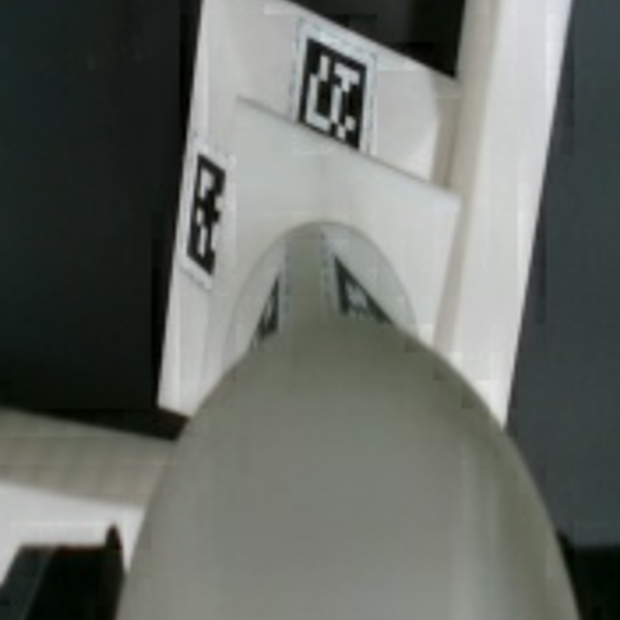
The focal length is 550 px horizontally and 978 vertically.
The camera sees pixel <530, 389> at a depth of 21.1 cm.
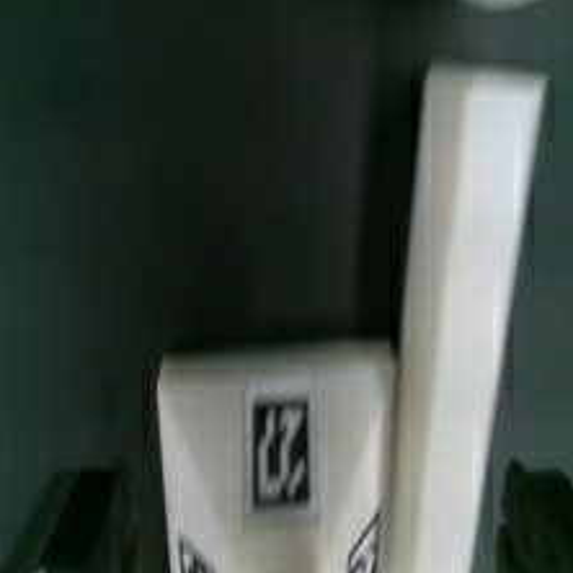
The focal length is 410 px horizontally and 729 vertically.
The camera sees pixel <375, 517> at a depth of 15.3 cm.
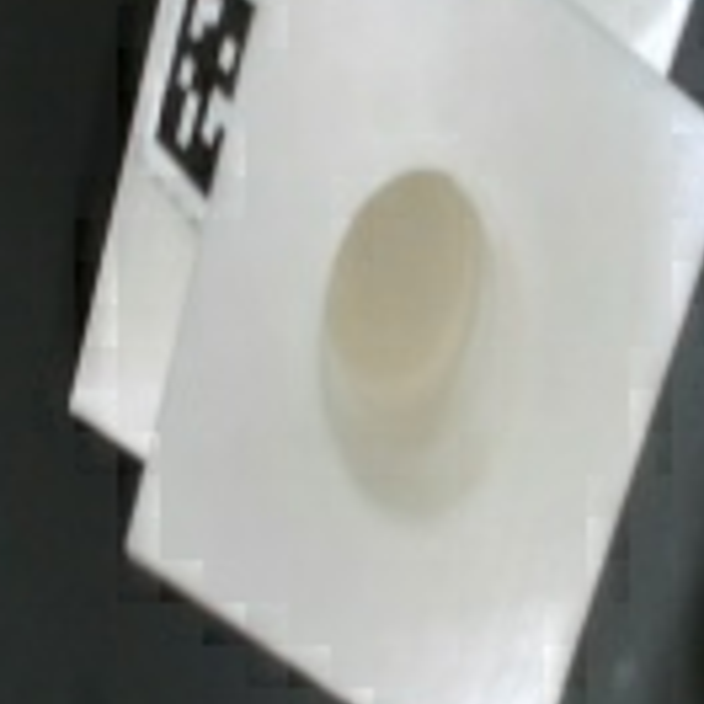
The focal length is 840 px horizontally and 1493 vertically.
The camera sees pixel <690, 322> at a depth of 17.5 cm.
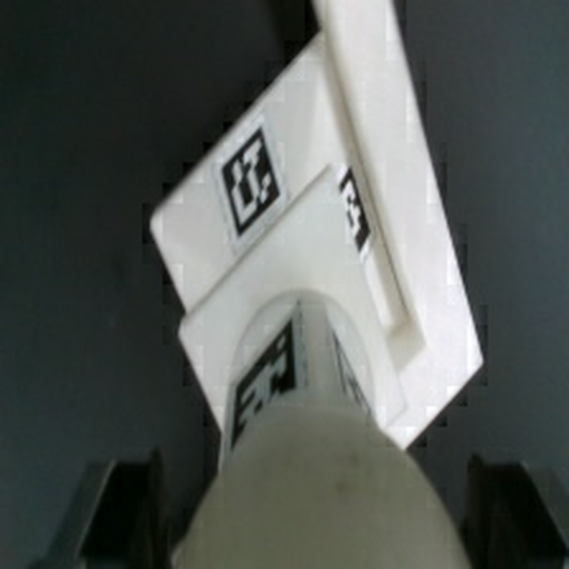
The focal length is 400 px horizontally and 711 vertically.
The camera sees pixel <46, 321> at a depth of 18.6 cm.
